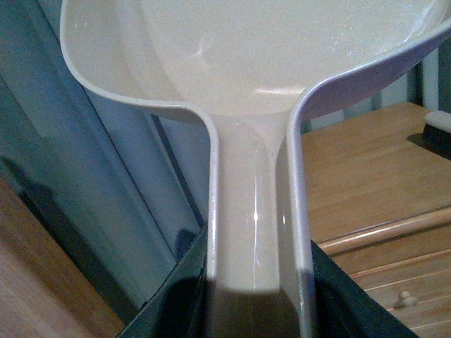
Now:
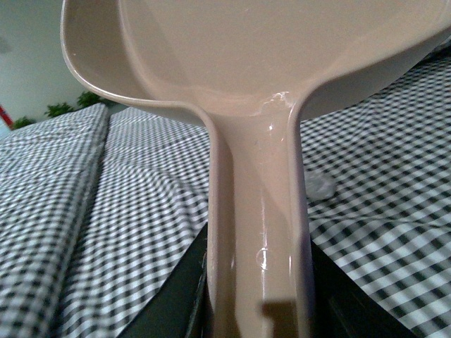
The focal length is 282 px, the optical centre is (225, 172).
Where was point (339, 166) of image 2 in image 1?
hidden
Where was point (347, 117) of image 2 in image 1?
hidden
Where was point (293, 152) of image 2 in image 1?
moved
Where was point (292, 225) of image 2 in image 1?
moved
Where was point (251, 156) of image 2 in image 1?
moved
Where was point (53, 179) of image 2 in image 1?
out of view
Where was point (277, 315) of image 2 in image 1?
on the gripper
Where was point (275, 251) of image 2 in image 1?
moved
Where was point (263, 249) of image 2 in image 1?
moved
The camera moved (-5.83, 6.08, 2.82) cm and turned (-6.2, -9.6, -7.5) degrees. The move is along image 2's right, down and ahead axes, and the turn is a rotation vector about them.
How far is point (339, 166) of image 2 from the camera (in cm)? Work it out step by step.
Match in image 1: hidden, so can't triangulate
Depth by eye ≈ 49.3 cm
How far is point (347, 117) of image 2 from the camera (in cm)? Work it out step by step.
Match in image 1: hidden, so can't triangulate
Depth by eye ≈ 64.7 cm
